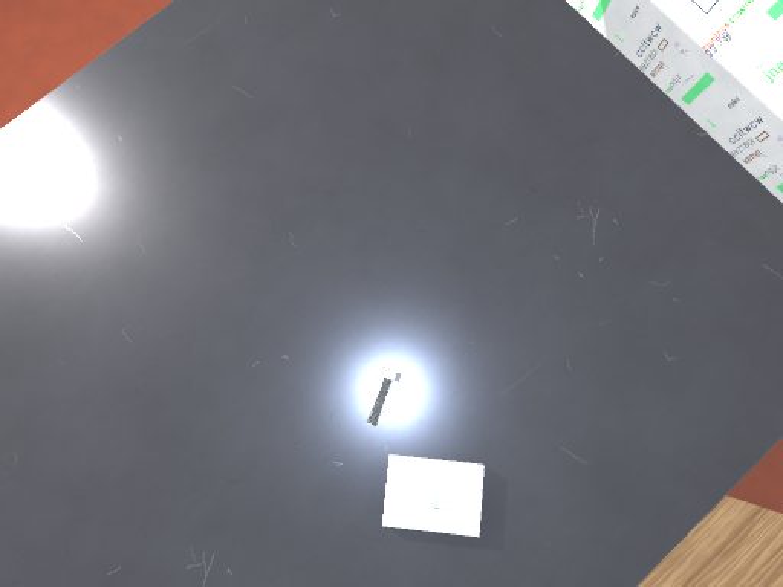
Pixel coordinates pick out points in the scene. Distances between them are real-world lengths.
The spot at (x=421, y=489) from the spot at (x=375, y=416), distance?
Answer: 5 centimeters
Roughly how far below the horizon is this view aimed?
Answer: 80°
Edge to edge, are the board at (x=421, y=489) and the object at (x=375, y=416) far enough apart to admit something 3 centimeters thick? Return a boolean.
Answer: false
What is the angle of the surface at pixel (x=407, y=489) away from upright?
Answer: 90°
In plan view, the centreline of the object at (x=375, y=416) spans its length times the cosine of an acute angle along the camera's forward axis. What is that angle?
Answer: 23°
